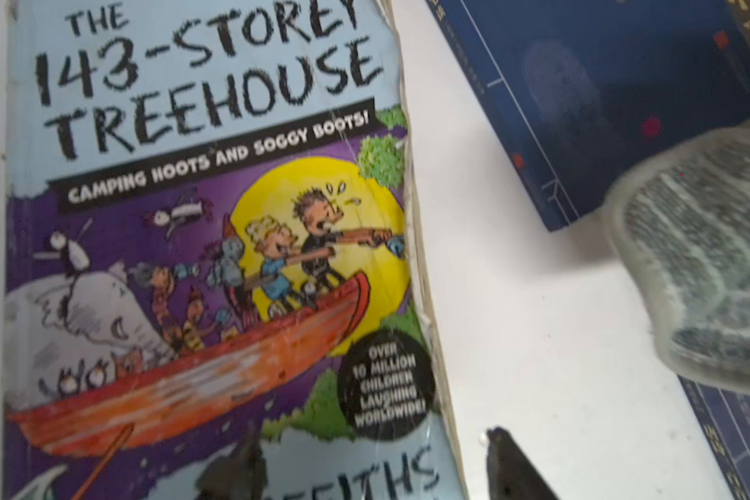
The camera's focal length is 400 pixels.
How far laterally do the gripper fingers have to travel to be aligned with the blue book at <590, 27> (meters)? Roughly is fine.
Right by 0.10 m
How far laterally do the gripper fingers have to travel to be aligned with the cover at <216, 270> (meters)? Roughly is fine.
Left by 0.05 m
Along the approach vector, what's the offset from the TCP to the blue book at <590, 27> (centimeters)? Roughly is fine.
14 cm
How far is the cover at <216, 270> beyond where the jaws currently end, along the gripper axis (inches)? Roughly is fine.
2 in
